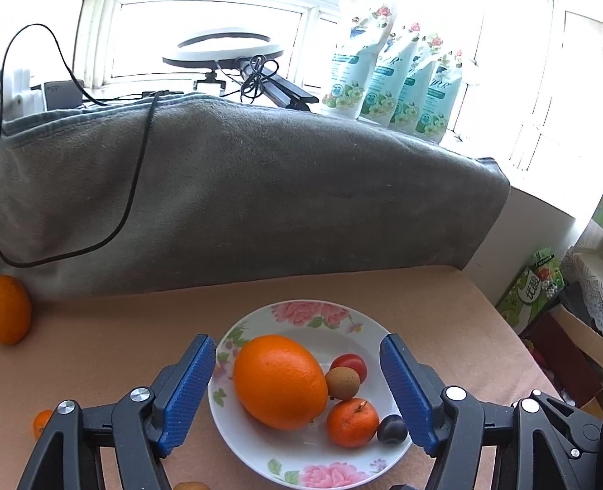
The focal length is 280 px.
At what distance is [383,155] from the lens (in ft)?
0.85

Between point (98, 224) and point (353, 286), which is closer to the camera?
point (98, 224)

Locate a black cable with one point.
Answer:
(128, 206)

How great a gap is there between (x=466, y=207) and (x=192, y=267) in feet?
1.19

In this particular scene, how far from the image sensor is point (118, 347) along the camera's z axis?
0.675ft

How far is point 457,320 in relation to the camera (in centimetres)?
33.2

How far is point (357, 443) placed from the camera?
16.6 cm

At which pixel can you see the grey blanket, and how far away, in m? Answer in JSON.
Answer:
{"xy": [236, 199], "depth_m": 0.222}

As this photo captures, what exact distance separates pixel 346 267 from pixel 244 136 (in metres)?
0.21

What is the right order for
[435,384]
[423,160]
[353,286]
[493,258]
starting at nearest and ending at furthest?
[435,384], [423,160], [353,286], [493,258]

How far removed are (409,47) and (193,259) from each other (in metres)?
0.46

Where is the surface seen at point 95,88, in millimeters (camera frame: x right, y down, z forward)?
(-665, -529, 614)

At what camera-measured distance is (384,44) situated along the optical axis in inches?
12.99

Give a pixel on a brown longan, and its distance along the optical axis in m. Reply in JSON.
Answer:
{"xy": [342, 383], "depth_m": 0.191}

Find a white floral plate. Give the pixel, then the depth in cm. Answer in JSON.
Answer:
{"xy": [303, 476], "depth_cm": 13.9}

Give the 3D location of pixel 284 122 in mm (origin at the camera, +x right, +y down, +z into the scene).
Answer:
(-13, -102, 217)

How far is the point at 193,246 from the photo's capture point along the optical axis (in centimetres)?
23.1

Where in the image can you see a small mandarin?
(42, 422)

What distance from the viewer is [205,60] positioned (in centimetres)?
36.1

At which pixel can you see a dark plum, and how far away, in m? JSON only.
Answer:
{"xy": [392, 429], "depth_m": 0.162}

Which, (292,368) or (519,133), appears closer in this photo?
(292,368)

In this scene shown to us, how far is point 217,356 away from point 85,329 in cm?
14.9

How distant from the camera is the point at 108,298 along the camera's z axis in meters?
0.24
